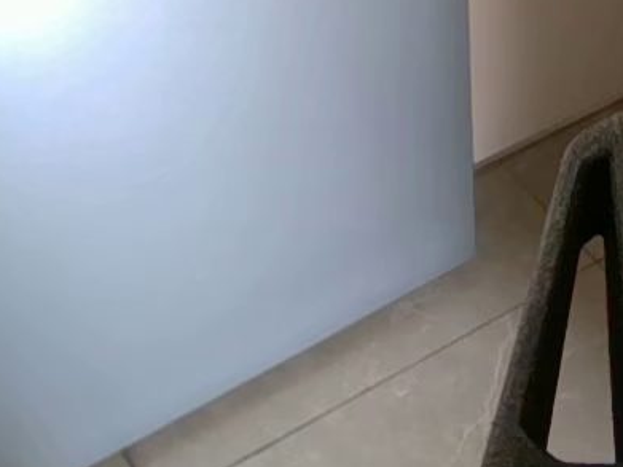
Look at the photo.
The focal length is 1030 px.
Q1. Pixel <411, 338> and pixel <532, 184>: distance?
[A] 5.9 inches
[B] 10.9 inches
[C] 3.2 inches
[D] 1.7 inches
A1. B

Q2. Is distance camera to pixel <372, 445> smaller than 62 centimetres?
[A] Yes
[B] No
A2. B

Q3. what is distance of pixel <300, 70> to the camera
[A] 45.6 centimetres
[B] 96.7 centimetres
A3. B

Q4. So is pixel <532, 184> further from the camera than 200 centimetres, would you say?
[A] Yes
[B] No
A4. B

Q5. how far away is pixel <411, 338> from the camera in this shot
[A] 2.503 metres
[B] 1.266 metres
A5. B

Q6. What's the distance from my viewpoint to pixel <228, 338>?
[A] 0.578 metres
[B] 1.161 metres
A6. B

